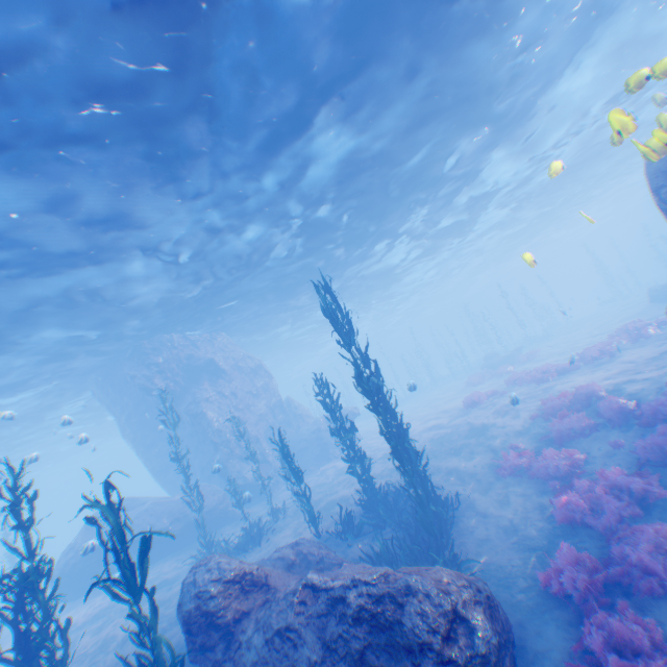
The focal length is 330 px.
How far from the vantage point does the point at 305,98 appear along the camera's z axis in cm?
1053

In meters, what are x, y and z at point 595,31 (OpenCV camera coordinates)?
(10.54, -12.13, 13.41)

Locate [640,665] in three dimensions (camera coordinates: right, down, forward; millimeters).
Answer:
(4526, 4895, 4918)

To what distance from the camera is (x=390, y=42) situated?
9984 millimetres

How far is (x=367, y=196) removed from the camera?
17625 millimetres

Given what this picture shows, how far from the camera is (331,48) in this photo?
939cm

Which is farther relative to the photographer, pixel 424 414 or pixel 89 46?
pixel 424 414

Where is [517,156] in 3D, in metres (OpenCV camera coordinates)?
(11.56, -11.10, 20.95)

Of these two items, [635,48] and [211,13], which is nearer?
[211,13]

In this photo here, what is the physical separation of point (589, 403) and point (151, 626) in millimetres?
14770

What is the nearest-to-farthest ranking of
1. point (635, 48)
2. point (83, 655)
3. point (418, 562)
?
point (418, 562) < point (83, 655) < point (635, 48)

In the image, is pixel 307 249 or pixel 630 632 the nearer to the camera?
pixel 630 632

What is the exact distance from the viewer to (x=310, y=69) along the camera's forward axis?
969 cm

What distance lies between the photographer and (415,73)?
37.6ft

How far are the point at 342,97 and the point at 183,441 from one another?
2328 centimetres

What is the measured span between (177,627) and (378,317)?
4728 cm

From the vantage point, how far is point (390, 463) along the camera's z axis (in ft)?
54.1

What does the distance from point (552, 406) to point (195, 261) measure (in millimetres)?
17191

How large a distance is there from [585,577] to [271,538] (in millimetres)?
10591

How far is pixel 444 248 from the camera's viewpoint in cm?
3312

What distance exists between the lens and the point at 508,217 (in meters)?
32.5

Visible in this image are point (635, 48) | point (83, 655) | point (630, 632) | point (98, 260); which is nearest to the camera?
point (630, 632)

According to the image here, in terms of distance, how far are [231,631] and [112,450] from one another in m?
72.4
